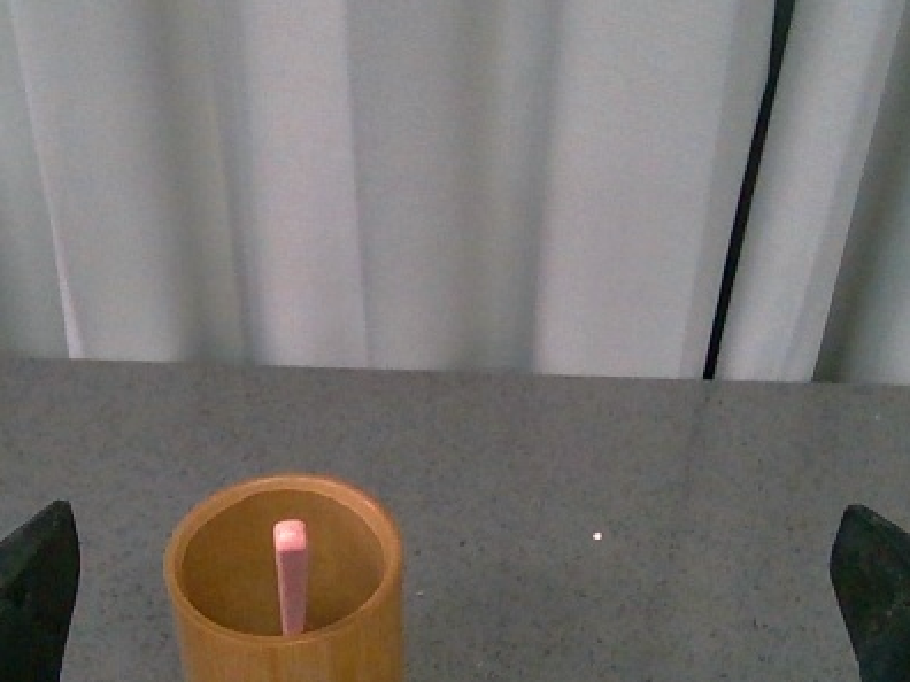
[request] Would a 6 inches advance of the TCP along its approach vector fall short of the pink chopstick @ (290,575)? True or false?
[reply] false
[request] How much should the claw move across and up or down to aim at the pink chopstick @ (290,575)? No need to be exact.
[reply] left by 1 inch / down by 4 inches
